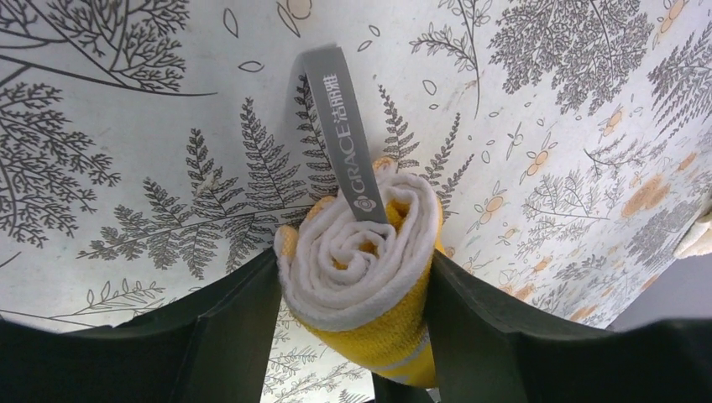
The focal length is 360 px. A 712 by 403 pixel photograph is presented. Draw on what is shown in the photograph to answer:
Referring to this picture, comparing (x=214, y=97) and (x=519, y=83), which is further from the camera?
(x=519, y=83)

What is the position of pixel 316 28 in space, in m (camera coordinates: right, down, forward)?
(-0.012, -0.051, 0.105)

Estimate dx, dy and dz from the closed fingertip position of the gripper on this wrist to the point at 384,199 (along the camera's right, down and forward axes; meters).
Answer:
(0.013, -0.022, -0.013)

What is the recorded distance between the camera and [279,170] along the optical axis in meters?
0.13

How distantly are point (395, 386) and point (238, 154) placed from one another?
0.14 metres

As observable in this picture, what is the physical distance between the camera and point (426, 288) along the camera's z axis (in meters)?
0.13

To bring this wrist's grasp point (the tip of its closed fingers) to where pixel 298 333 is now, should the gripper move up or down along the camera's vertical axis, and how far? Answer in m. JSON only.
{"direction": "down", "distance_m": 0.049}

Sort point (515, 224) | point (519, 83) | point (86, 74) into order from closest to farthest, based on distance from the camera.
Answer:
point (86, 74) → point (519, 83) → point (515, 224)

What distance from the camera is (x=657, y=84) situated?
0.22 meters

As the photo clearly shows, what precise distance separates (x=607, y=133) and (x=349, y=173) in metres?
0.19

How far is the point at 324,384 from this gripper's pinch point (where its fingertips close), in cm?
13.8

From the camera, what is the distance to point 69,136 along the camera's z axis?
0.299 feet

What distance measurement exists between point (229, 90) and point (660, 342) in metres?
0.11

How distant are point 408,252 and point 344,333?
0.117ft

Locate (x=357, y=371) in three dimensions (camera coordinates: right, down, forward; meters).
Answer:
(0.000, 0.117, 0.253)

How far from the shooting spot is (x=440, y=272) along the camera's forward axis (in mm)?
116

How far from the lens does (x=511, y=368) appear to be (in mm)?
64

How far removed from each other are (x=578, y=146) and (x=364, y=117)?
157mm

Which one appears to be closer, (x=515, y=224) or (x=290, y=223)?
(x=290, y=223)

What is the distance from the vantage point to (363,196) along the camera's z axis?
0.414 ft

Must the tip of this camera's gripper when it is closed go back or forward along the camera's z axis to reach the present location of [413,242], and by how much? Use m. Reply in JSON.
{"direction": "back", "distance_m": 0.025}

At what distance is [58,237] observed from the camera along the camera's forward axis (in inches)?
4.10

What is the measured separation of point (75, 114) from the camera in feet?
0.29

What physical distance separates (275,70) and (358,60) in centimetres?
2.8

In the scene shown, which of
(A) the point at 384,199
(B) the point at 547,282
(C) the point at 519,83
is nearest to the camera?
(A) the point at 384,199

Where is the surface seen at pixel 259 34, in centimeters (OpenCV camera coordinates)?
(-2.7, -4.7, 9.8)
